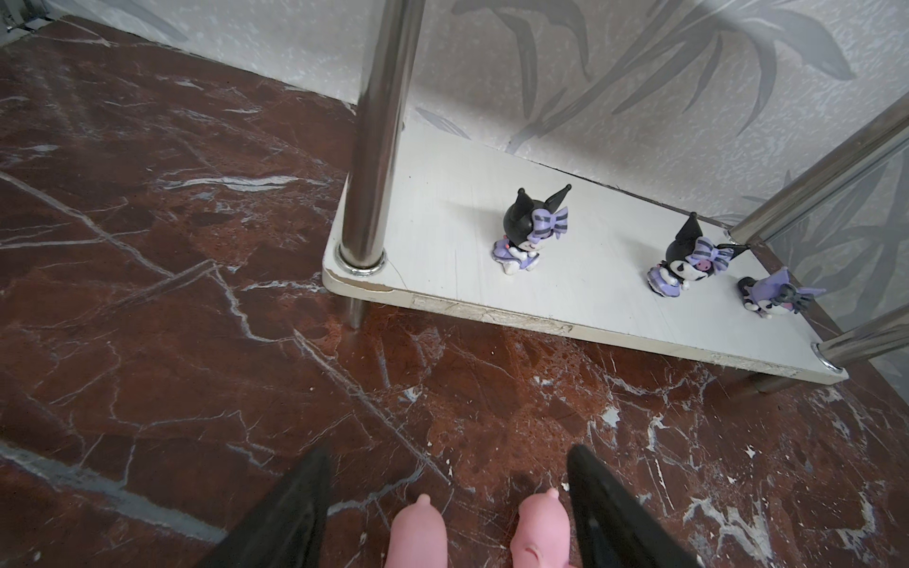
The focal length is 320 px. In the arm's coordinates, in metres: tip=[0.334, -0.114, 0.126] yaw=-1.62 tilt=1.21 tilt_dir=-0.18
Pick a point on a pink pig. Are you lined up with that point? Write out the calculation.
Pink pig: at (418, 547)
Where the gripper would land, going straight down: (377, 523)
Error right in the picture ≈ 0.018 m
Error up in the picture ≈ -0.011 m
Picture right, in the arm's axes = (cos(yaw), sin(yaw)) = (cos(-1.62), sin(-1.62)) = (-0.049, -0.999)
Picture up, in the arm's axes = (-sin(yaw), cos(yaw)) = (0.999, -0.049)
Move = error right * picture right + error up * picture up = 0.018 * (-0.049, -0.999) + (-0.011) * (0.999, -0.049) = (-0.012, -0.017) m
New position = tip + move = (0.334, -0.114) + (-0.012, -0.017) = (0.322, -0.131) m
Length of the move = sqrt((-0.012)^2 + (-0.017)^2) = 0.021 m
Lined up (within 0.02 m)? 0.021 >= 0.02, so no
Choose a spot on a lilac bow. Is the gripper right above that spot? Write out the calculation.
Lilac bow: at (705, 251)
Where the gripper would land, going straight down: (377, 523)
Error right in the picture ≈ 0.203 m
Error up in the picture ≈ 0.150 m
Picture right, in the arm's axes = (cos(yaw), sin(yaw)) = (cos(-1.62), sin(-1.62)) = (-0.049, -0.999)
Picture up, in the arm's axes = (-sin(yaw), cos(yaw)) = (0.999, -0.049)
Move = error right * picture right + error up * picture up = 0.203 * (-0.049, -0.999) + 0.150 * (0.999, -0.049) = (0.140, -0.210) m
New position = tip + move = (0.334, -0.114) + (0.140, -0.210) = (0.474, -0.324) m
Length of the move = sqrt(0.140^2 + (-0.210)^2) = 0.252 m
Lined up (within 0.02 m)? 0.252 >= 0.02, so no
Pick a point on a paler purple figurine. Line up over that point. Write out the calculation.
Paler purple figurine: at (531, 221)
Where the gripper would land, going straight down: (377, 523)
Error right in the picture ≈ 0.056 m
Error up in the picture ≈ 0.133 m
Picture right, in the arm's axes = (cos(yaw), sin(yaw)) = (cos(-1.62), sin(-1.62)) = (-0.049, -0.999)
Picture up, in the arm's axes = (-sin(yaw), cos(yaw)) = (0.999, -0.049)
Move = error right * picture right + error up * picture up = 0.056 * (-0.049, -0.999) + 0.133 * (0.999, -0.049) = (0.130, -0.062) m
New position = tip + move = (0.334, -0.114) + (0.130, -0.062) = (0.464, -0.176) m
Length of the move = sqrt(0.130^2 + (-0.062)^2) = 0.144 m
Lined up already (within 0.02 m)? 0.144 >= 0.02, so no
